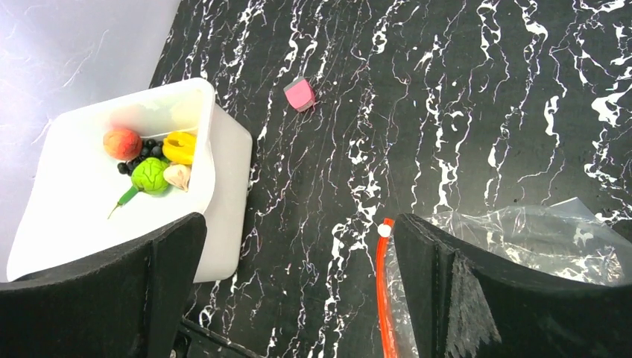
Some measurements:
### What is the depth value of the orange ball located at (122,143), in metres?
0.602 m

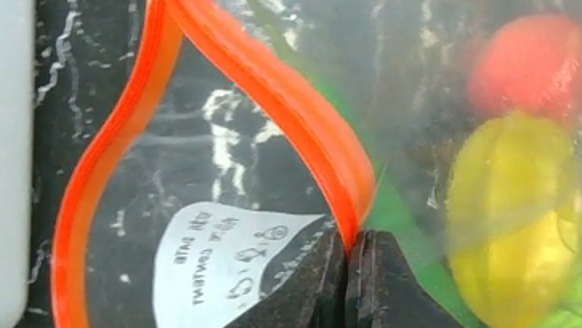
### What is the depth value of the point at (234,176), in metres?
0.432 m

